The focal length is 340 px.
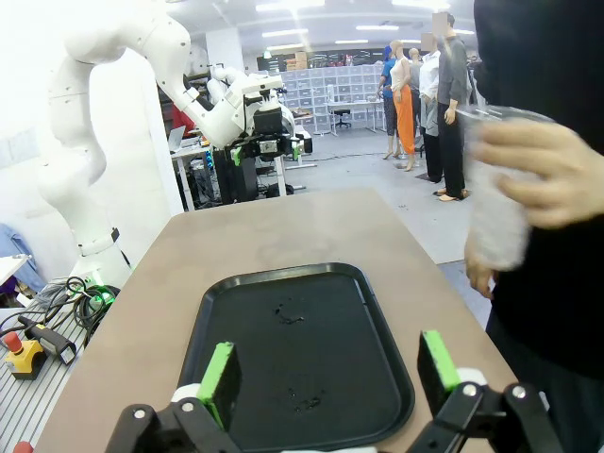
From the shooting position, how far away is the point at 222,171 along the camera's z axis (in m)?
3.090

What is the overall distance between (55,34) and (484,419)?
228.6cm

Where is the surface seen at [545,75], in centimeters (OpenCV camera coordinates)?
(27.5, -17.8, 27.7)

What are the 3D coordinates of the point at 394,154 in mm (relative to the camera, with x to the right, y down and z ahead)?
(1412, -1195, 4713)

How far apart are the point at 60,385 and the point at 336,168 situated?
4664 millimetres

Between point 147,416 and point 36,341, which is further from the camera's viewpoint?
point 36,341

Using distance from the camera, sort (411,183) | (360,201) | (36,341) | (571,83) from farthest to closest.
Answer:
(411,183) → (360,201) → (36,341) → (571,83)

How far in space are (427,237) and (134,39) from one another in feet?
8.357

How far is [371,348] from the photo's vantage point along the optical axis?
0.393 m

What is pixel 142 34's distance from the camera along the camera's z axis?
1.898 feet

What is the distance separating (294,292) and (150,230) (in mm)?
1658

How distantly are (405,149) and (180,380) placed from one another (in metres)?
4.390

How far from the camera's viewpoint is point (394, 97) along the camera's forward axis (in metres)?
4.022

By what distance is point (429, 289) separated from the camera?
1.576ft

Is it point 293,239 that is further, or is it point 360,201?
point 360,201

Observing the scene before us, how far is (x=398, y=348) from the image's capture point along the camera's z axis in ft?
1.261

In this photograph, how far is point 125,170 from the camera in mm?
1755

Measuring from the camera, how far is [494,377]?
311mm

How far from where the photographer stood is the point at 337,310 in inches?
18.54

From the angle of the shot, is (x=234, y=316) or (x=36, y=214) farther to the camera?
(x=36, y=214)

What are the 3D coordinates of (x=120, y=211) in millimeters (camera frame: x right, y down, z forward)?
(-1035, -152, 1852)

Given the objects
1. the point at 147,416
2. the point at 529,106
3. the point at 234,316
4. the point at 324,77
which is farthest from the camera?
the point at 324,77

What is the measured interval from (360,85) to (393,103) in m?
1.677
